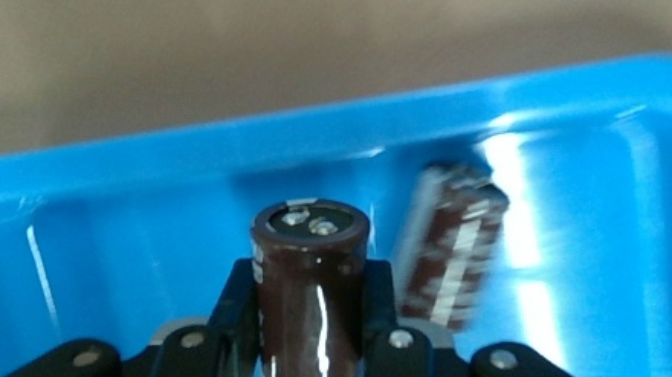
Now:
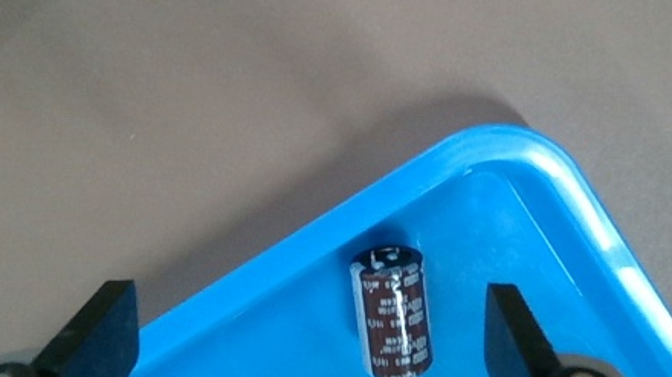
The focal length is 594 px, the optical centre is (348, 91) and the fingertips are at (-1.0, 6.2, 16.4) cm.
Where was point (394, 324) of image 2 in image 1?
[450, 264]
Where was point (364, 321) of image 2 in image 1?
[414, 242]
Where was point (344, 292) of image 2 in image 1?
[393, 199]
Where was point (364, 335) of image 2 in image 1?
[404, 260]
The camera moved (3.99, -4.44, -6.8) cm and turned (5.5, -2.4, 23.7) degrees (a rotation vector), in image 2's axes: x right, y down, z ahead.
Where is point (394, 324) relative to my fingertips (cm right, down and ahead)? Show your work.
Same point in image 1: (450, 264)
Lens distortion: small
With the camera's turn undone = (450, 264) rotated by (-5.5, 2.4, -23.7) degrees = (554, 264)
Shift in x = 554 - 394 = 160 px
Pixels from centre = 554 - 348 = 206 px
Depth = (focal length * move right - pixels from centre * move ahead) / shift = (594 * 3.99 - 206 * (-6.8)) / 160 = (2370.06 - (-1400.8)) / 160 = 3770.86 / 160 = 23.6 cm
Right of the camera = (x - centre x) * depth / focal length = (394 - 348) * 23.6 / 594 = 1.8 cm
Down from the camera = (y - centre y) * depth / focal length = (324 - 91) * 23.6 / 594 = 9.3 cm
From the fingertips = (right, down, depth) - fingertips = (1.8, 9.3, 23.6) - (-1.0, 6.2, 16.4) = (2.8, 3.1, 7.2) cm
Between the fingers? no
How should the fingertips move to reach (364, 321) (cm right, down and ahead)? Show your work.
Same point in image 1: (414, 242)
Lens distortion: small
With the camera's turn undone = (414, 242) rotated by (-5.5, 2.4, -23.7) degrees = (510, 258)
Shift in x = 510 - 364 = 146 px
Pixels from centre = 510 - 348 = 162 px
Depth = (focal length * move right - pixels from centre * move ahead) / shift = (594 * 3.99 - 162 * (-6.8)) / 146 = (2370.06 - (-1101.6)) / 146 = 3471.66 / 146 = 23.8 cm
Right of the camera = (x - centre x) * depth / focal length = (364 - 348) * 23.8 / 594 = 0.6 cm
Down from the camera = (y - centre y) * depth / focal length = (321 - 91) * 23.8 / 594 = 9.2 cm
From the fingertips = (right, down, depth) - fingertips = (0.6, 9.2, 23.8) - (-1.0, 6.2, 16.4) = (1.6, 3.0, 7.4) cm
Between the fingers? no
